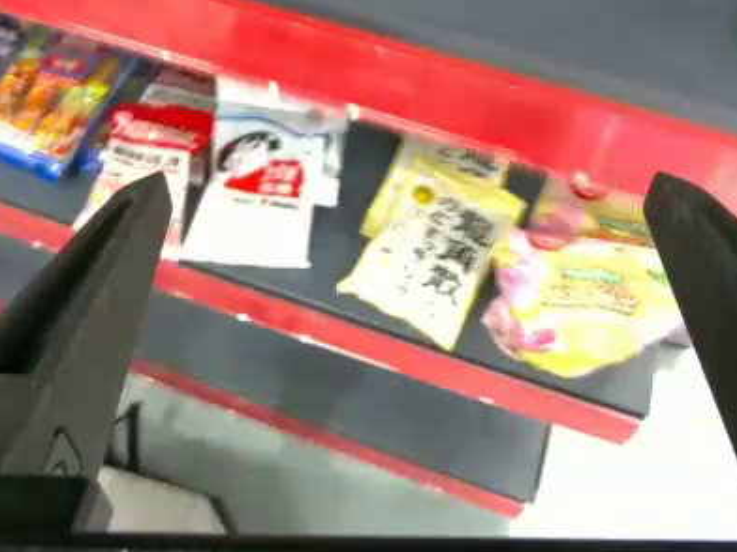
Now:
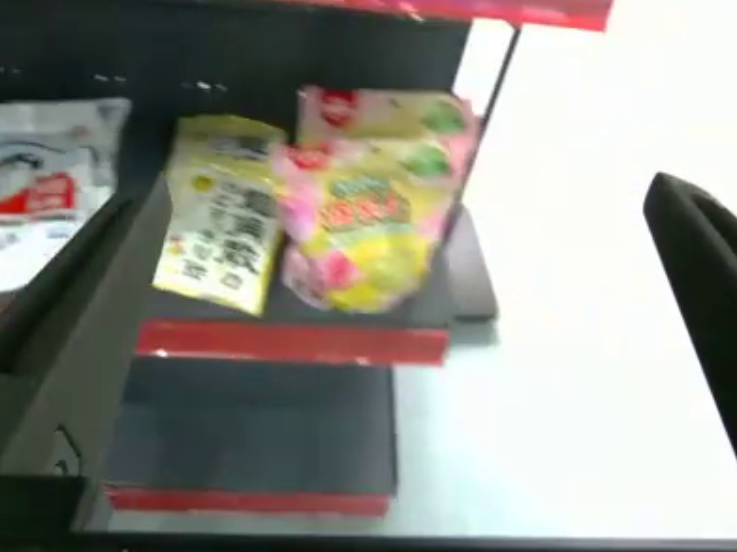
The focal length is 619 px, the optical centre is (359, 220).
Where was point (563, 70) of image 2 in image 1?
out of view
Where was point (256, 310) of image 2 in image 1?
[449, 343]
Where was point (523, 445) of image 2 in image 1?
[677, 486]
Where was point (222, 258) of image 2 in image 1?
[427, 282]
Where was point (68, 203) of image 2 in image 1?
[295, 192]
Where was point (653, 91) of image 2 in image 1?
out of view
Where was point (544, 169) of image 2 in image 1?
out of view
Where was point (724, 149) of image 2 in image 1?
out of view
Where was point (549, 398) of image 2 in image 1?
[722, 448]
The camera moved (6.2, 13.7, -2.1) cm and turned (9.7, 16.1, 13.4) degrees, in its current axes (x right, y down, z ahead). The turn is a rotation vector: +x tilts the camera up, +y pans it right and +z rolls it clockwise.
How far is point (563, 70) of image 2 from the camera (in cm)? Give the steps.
Same point in image 1: out of view, so can't triangulate
Estimated depth ≈ 189.2 cm
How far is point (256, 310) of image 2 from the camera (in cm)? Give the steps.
Same point in image 1: (449, 343)
Lens distortion: small
Without the rotation = (449, 343) rotated by (-9.7, -16.1, -13.4) degrees = (315, 450)
Parallax in y = 450 − 310 = 140 px
Pixels from centre = 450 − 220 = 230 px
Depth = (focal length × move down − pixels from centre × move ahead) / parallax = (619 × 13.7 − 230 × (-2.1)) / 140 = (8480.3 − (-483)) / 140 = 8963.3 / 140 = 64.0 cm
